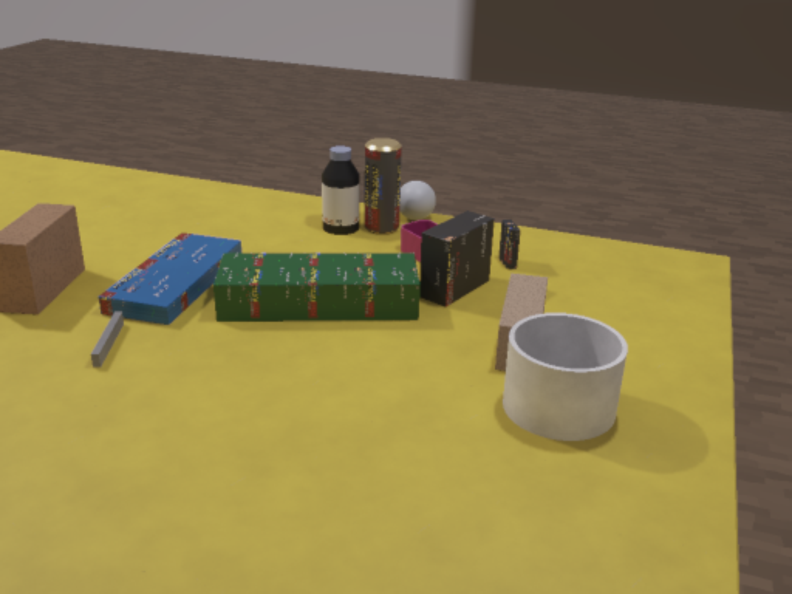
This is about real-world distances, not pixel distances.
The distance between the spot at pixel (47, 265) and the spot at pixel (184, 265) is 16.4 centimeters.
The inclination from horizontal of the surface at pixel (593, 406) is 90 deg.
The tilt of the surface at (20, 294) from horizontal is 90 deg.
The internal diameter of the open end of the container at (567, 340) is 10.5 centimeters.
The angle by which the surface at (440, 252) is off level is 90 deg.
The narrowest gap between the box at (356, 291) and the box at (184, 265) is 2.0 centimeters.
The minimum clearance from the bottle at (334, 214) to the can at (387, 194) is 0.8 centimeters.
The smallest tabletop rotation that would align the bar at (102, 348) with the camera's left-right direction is 88 deg.
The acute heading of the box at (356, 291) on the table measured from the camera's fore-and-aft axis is 86 deg.
